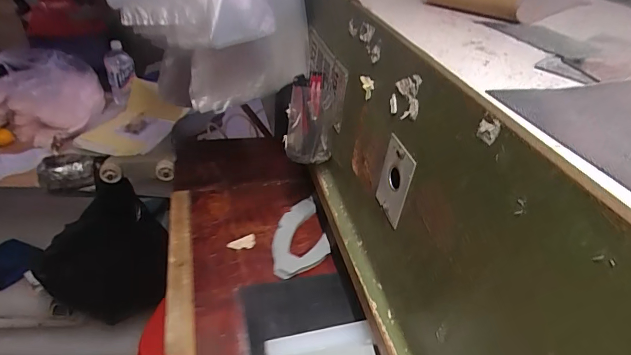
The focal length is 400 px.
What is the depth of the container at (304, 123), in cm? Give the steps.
Opposite edges: (312, 72), (308, 164)
Actual size ~ 14.7 cm
Size in pixels = sqrt((312 - 308)**2 + (164 - 72)**2) = 92 px
Depth = focal length * actual size / size in pixels = 400 * 14.7 / 92 = 63.9 cm
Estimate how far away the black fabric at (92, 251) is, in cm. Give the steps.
Opposite edges: (131, 183), (47, 291)
Actual size ~ 34.0 cm
Size in pixels = sqrt((131 - 47)**2 + (291 - 183)**2) = 137 px
Depth = focal length * actual size / size in pixels = 400 * 34.0 / 137 = 99.3 cm
